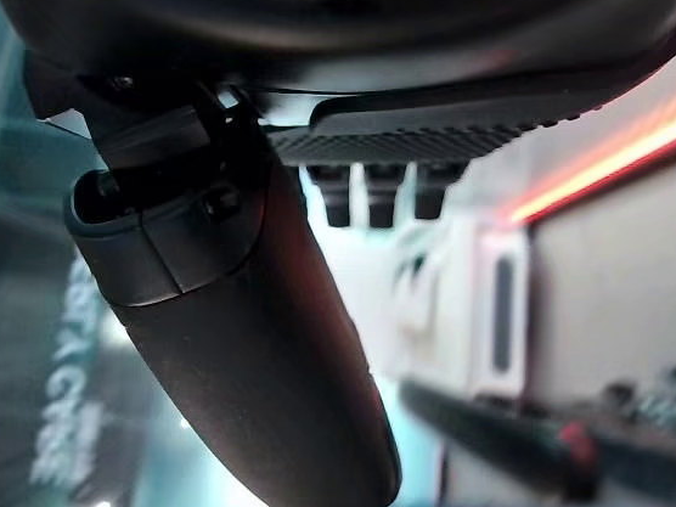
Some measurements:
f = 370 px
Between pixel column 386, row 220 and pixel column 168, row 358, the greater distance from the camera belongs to pixel column 386, row 220.
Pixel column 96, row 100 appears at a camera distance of 5 centimetres.
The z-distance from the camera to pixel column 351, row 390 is 8 centimetres.
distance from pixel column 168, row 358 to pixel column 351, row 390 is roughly 4 centimetres
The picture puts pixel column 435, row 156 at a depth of 8 centimetres.
